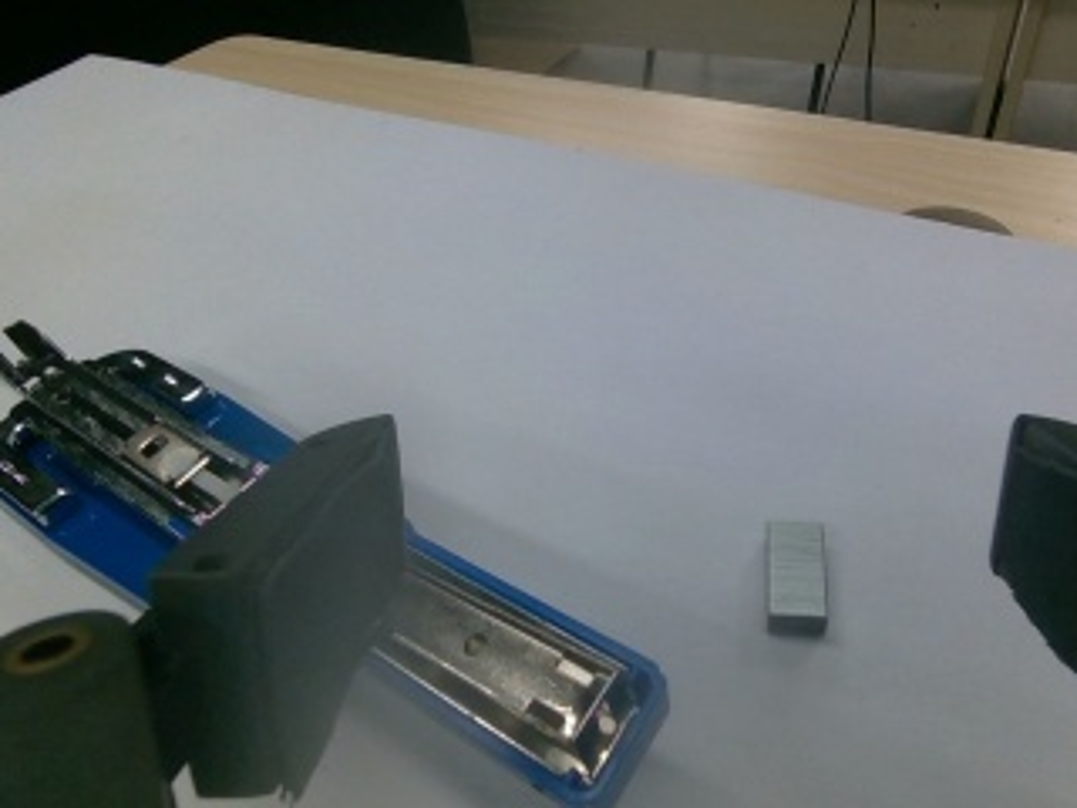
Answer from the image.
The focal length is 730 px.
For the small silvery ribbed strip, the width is 1.2 cm.
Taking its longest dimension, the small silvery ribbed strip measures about 2.5 cm.
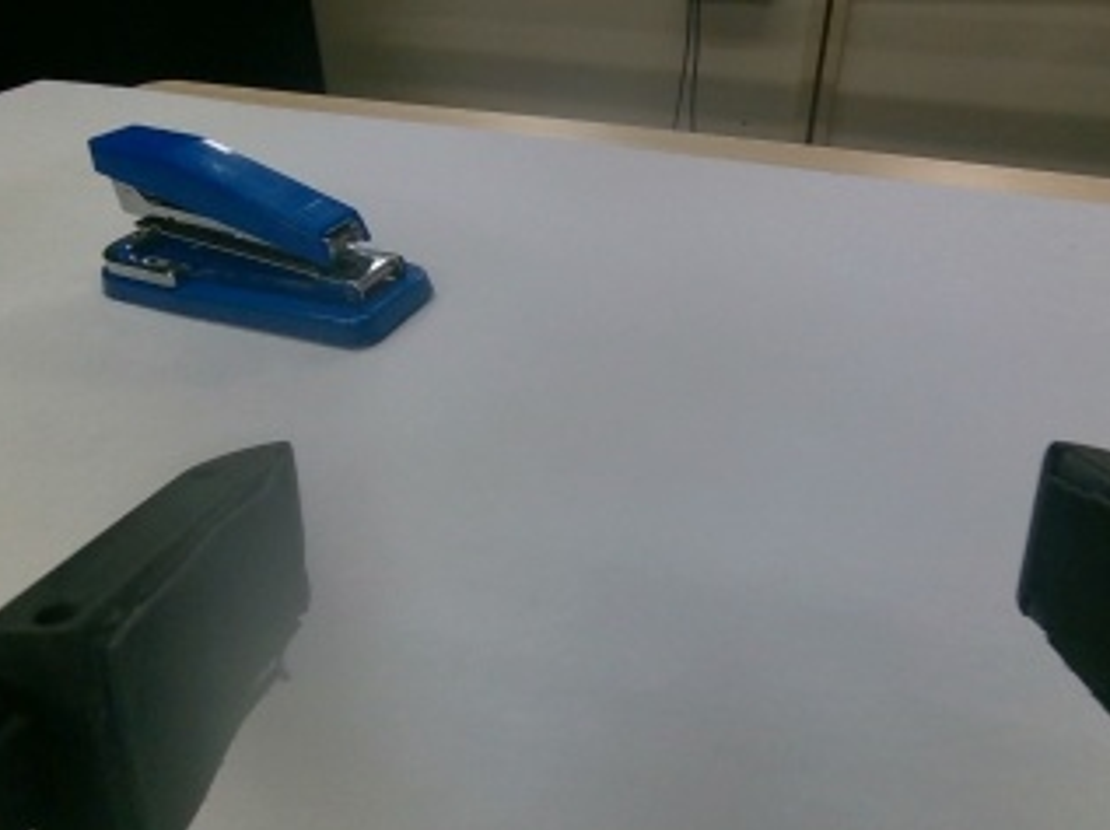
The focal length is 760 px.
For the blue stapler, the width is 5.6 cm.
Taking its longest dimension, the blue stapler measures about 11.8 cm.
